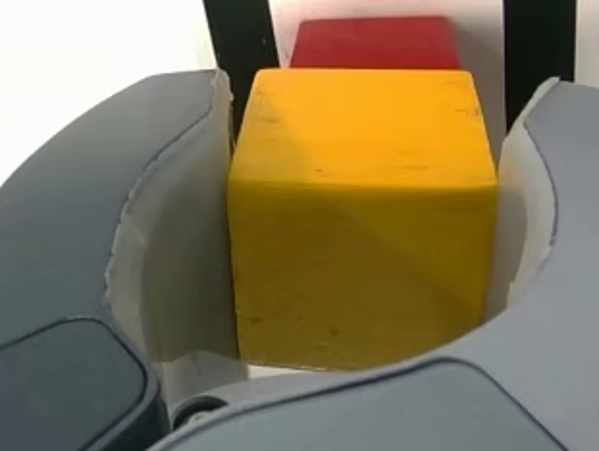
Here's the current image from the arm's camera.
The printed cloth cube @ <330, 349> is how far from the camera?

Not visible

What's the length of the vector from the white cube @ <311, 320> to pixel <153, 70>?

Not in the image

